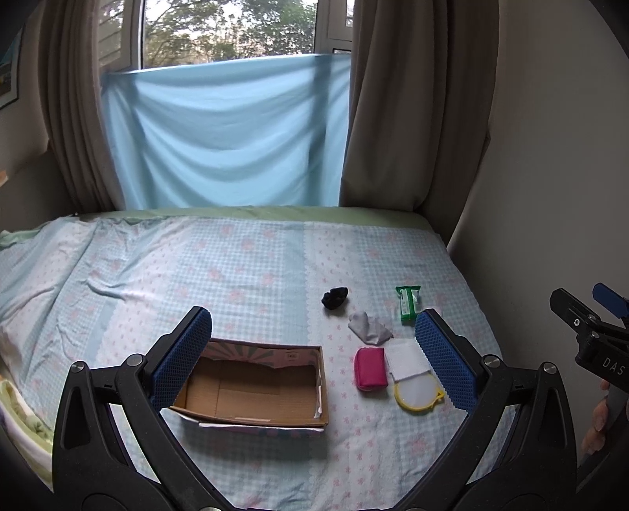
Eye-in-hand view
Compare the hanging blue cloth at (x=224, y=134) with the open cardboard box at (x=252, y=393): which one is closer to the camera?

open cardboard box

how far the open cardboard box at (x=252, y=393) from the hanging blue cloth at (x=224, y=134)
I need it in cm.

93.3

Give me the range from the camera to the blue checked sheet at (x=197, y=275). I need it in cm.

67.4

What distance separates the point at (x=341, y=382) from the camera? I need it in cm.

46.9

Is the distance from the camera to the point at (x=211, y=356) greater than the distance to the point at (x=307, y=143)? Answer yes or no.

No

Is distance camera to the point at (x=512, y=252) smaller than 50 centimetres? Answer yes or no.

No

